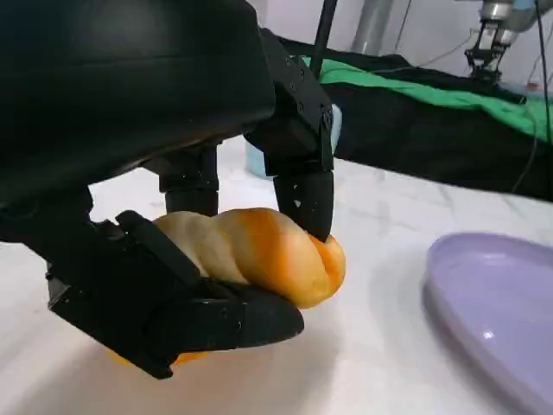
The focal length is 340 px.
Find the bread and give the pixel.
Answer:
(260, 251)

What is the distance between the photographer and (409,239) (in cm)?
32.2

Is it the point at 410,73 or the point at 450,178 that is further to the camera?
the point at 410,73

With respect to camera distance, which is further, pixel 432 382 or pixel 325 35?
pixel 325 35

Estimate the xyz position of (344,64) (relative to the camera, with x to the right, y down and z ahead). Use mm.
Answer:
(145, -331, 775)

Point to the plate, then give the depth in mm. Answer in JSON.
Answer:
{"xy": [492, 303], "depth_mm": 242}

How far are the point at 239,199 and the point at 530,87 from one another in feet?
5.189

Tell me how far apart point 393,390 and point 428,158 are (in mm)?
606

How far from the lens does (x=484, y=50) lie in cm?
97.2

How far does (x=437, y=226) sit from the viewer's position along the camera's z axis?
35.9cm

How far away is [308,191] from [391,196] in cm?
31.4

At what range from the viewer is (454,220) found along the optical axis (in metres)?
0.385

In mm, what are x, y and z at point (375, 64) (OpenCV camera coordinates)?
(250, -383, 896)

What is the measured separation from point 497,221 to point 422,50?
1.663m

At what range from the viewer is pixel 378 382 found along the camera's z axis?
0.170 m

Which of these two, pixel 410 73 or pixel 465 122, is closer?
pixel 465 122

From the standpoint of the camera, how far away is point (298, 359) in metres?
0.175

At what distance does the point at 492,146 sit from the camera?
0.646 metres

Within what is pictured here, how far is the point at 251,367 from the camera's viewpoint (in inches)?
6.54
